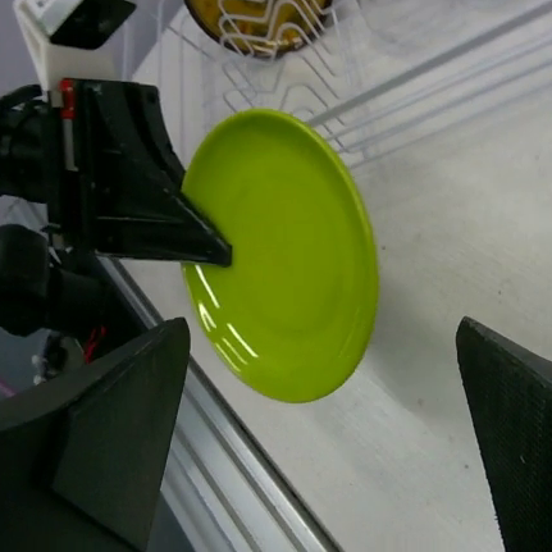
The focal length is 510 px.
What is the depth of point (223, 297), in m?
0.298
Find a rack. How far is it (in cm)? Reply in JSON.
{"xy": [465, 51], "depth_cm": 42.4}
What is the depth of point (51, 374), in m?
0.550
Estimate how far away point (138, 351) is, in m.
0.112
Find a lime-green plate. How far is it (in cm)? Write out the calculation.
Pixel: (286, 315)
Endpoints: (280, 113), (280, 400)
Span in the image = 400 - 113 = 287 px
Actual span: about 14.5 cm
Depth = focal length * actual span / span in the image = 510 * 14.5 / 287 = 25.8 cm
